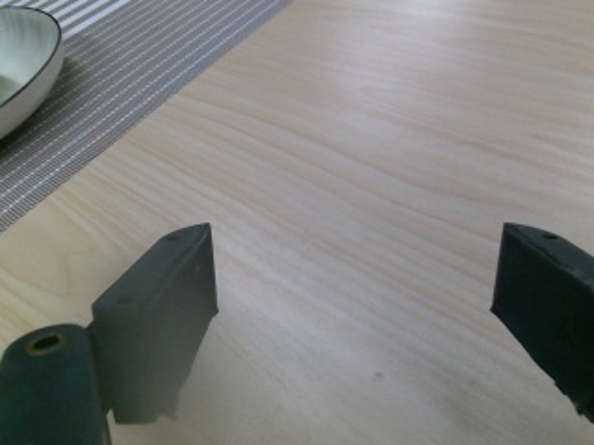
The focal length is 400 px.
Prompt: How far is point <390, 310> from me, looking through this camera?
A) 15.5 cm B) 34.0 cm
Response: A) 15.5 cm

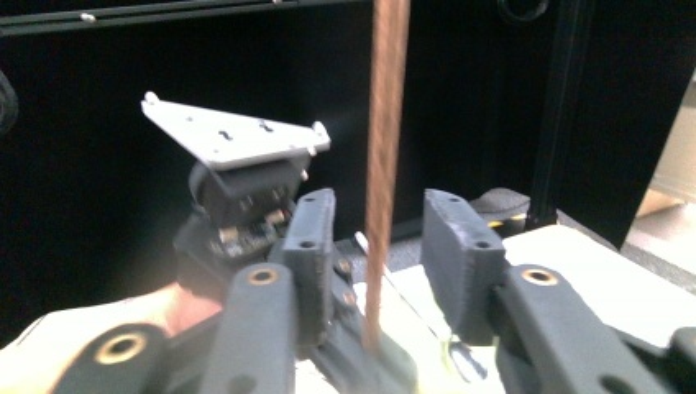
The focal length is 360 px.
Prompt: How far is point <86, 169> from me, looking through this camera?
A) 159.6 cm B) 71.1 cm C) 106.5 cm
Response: C) 106.5 cm

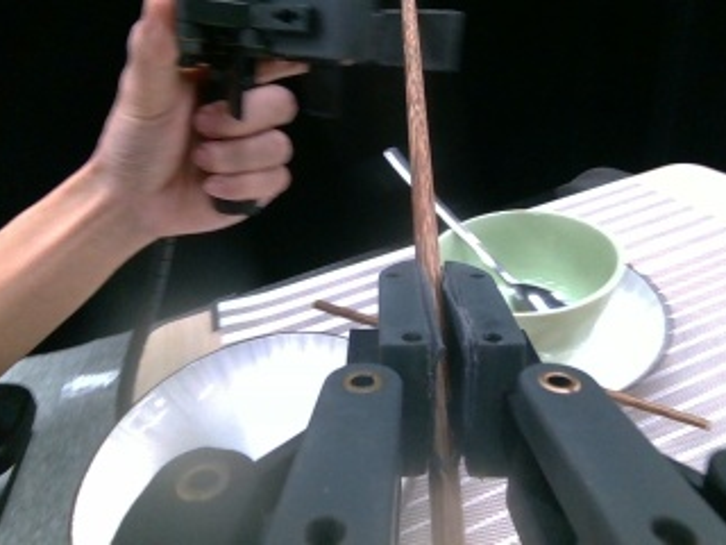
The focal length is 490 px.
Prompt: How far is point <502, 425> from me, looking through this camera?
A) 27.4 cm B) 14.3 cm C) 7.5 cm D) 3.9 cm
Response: C) 7.5 cm

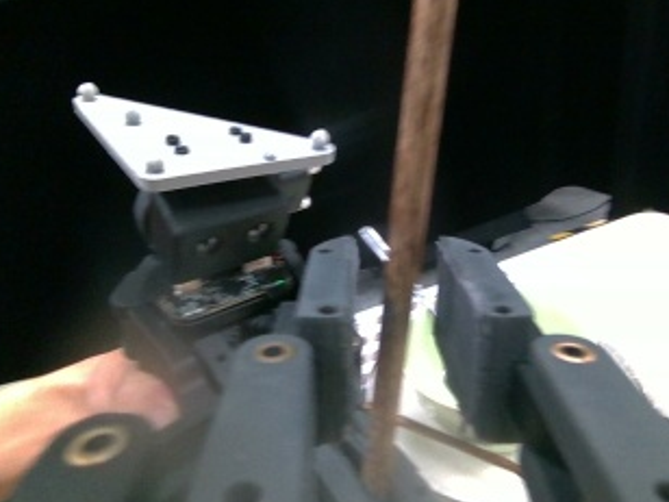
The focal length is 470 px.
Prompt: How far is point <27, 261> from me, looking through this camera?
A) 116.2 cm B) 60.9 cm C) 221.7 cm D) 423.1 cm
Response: A) 116.2 cm

